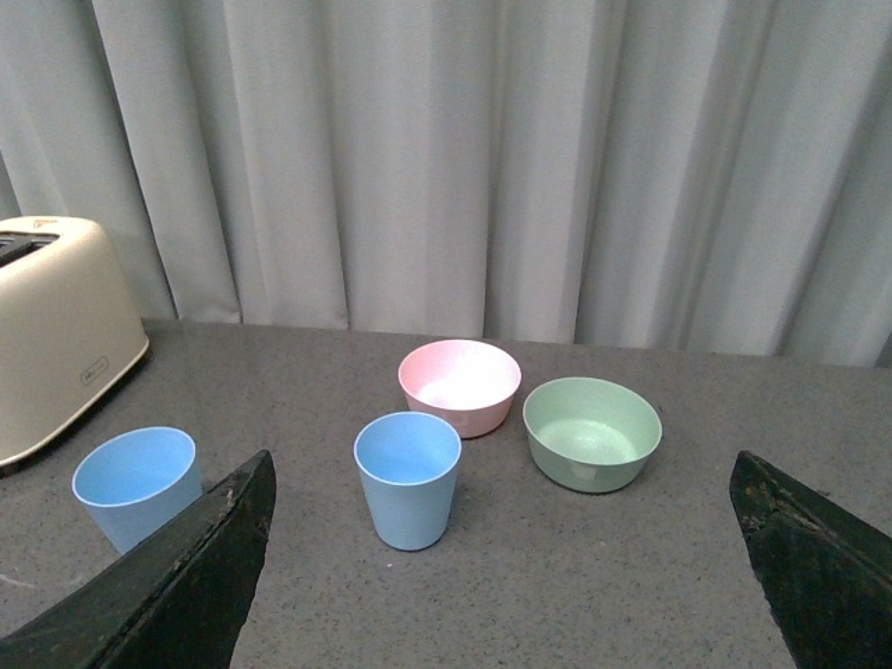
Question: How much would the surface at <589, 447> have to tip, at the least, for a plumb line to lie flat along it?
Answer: 86°.

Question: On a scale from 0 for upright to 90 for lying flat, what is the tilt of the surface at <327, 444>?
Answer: 90°.

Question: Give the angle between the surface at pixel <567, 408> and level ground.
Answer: 70°.

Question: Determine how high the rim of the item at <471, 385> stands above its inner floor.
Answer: 4 cm.

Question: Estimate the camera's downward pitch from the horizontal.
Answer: 30°.

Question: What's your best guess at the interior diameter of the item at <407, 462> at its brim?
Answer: 7 cm.

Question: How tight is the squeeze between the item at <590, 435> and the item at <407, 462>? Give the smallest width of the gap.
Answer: 7 cm.

